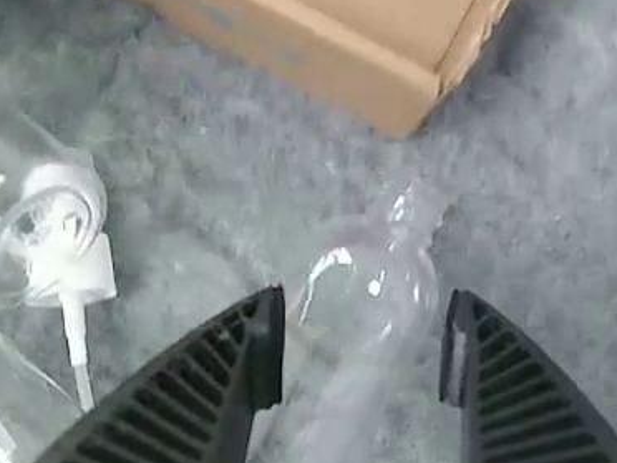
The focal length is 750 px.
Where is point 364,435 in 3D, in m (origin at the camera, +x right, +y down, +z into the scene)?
(0.016, 0.057, 0.213)

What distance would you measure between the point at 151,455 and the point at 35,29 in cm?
17.3

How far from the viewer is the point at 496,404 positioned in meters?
0.10

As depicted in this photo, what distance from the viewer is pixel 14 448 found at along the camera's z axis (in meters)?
0.21

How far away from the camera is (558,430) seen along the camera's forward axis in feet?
0.32

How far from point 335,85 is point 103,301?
89 mm

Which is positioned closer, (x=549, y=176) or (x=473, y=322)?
(x=473, y=322)

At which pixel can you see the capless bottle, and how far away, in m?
(380,266), 0.220 m

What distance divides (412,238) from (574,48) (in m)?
0.08

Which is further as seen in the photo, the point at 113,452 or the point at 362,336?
the point at 362,336

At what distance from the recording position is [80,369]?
212 millimetres

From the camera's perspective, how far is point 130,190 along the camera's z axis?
22.1cm

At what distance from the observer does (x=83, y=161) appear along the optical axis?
8.70 inches

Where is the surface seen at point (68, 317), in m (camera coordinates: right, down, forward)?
(-0.063, 0.023, 0.203)

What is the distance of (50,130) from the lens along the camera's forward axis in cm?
22.4

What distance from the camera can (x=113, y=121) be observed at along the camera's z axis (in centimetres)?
22.5

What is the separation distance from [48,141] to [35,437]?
0.08 meters
